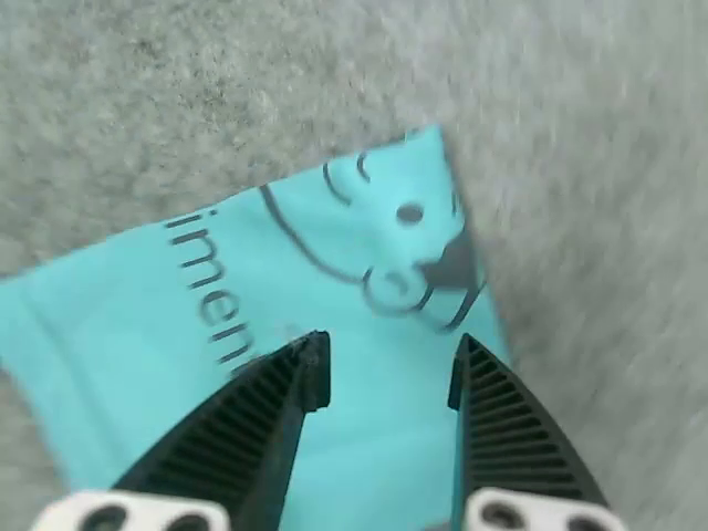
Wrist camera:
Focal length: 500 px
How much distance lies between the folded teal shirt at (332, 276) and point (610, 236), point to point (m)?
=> 0.126 m
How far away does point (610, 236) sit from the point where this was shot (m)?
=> 0.224 m
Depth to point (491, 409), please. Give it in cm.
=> 10.2 cm
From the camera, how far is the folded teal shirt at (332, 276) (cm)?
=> 20.5 cm
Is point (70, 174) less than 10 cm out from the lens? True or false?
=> False
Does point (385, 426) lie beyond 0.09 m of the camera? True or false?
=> True
